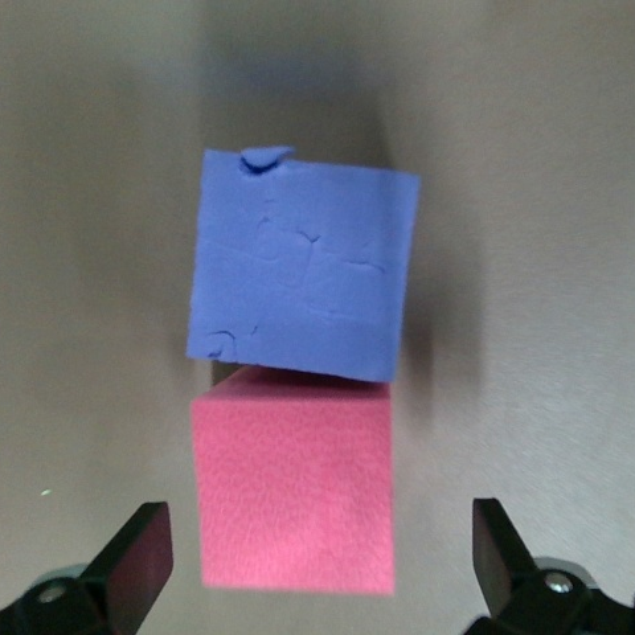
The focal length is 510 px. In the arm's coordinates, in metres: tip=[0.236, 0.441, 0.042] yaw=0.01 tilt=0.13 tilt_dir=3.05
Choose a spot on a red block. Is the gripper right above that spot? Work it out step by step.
Red block: pixel (294, 483)
Where the gripper would land: (322, 505)
Error right in the image ≈ -0.006 m
Error up in the image ≈ 0.014 m
Image right, in the arm's axes = (cos(yaw), sin(yaw)) = (cos(0.01), sin(0.01)) = (1.000, 0.010)
Image up, in the arm's axes = (-sin(yaw), cos(yaw)) = (-0.010, 1.000)
Move = error right × image right + error up × image up = -0.006 × (1.000, 0.010) + 0.014 × (-0.010, 1.000) = (-0.006, 0.014) m
Goal = tip + move = (0.236, 0.441) + (-0.006, 0.014) = (0.230, 0.455) m
Length of the move = √((-0.006)² + 0.014²) = 0.015 m
Lined up (within 0.02 m)? 0.015 < 0.02, so yes
